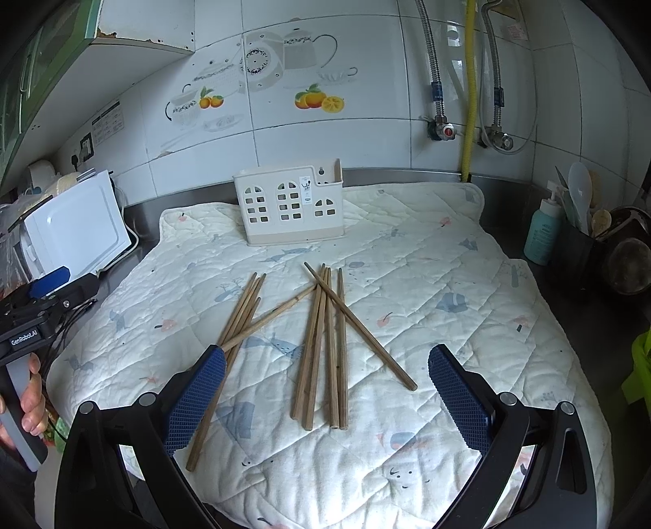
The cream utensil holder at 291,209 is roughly 190 millimetres across.
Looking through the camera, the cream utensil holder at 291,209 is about 435 millimetres away.
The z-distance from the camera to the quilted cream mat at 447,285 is 322 millimetres.
